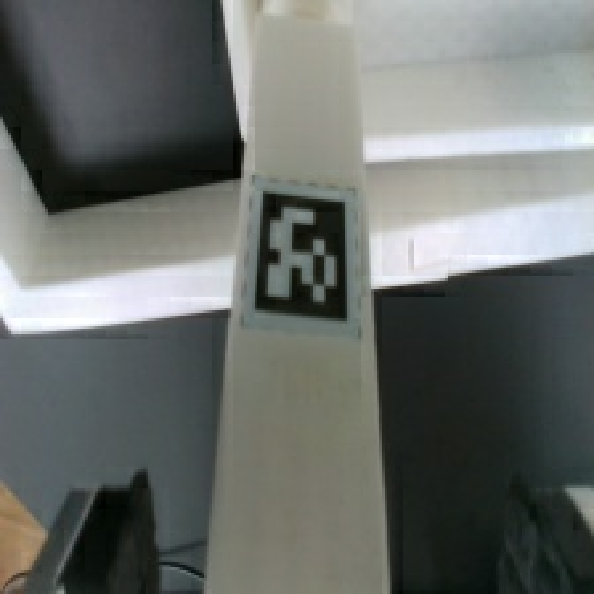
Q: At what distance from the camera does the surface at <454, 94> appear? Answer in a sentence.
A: It's roughly 16.7 centimetres from the lens.
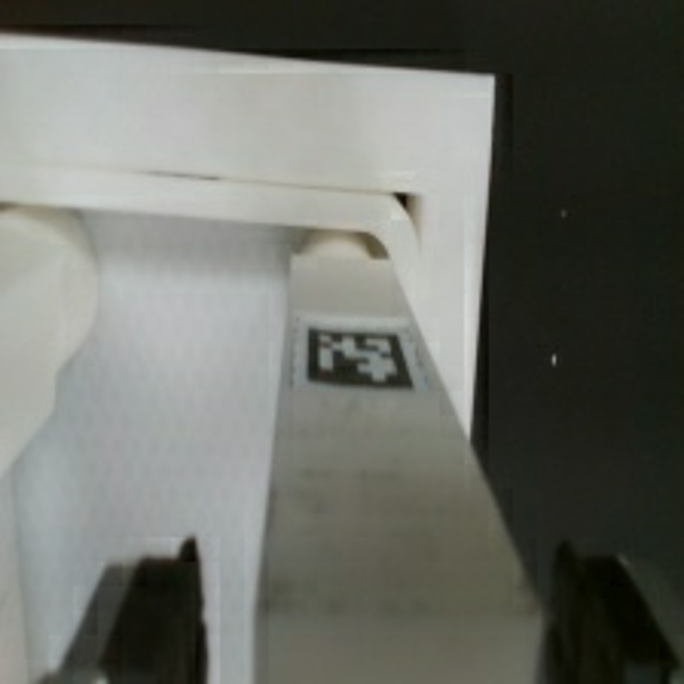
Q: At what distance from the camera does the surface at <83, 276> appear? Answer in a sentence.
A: It's roughly 16.5 centimetres from the lens.
